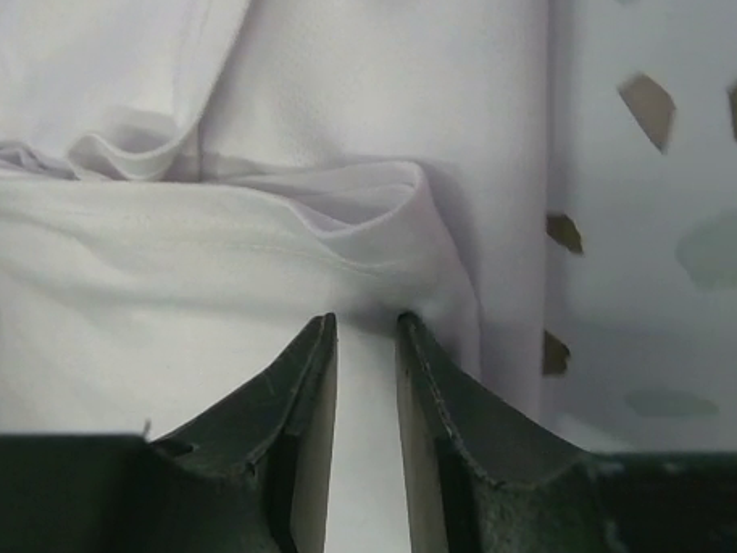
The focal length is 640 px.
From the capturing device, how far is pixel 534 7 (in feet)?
0.355

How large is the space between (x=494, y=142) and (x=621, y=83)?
0.083 ft

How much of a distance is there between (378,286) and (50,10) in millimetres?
121

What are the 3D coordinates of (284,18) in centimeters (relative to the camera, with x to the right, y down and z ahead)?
(-1.8, -5.6, 13.6)

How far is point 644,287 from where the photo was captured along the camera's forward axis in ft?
0.393

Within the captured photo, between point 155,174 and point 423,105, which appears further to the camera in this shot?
point 155,174

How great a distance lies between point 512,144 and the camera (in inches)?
4.73

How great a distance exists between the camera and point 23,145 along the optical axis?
0.205 metres

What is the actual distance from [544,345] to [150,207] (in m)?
0.108

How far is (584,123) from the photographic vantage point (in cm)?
11.3

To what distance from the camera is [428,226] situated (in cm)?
13.3

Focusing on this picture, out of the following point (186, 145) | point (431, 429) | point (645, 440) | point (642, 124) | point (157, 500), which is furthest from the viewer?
point (186, 145)

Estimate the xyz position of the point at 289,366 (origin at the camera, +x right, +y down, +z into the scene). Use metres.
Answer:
(-0.014, 0.015, 0.110)

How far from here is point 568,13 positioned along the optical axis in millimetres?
107

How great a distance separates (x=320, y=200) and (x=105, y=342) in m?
0.124

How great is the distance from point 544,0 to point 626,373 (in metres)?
0.074

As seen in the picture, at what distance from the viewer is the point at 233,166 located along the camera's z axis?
16.0 centimetres

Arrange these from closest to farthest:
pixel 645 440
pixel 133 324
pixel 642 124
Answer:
1. pixel 642 124
2. pixel 645 440
3. pixel 133 324

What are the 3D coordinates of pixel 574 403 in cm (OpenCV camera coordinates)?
(4.5, 2.8, 13.9)

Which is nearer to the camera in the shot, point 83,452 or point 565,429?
point 83,452

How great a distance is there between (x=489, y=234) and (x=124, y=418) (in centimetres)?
17.5

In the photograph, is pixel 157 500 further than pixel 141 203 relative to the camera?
No

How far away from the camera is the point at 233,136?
0.515 ft
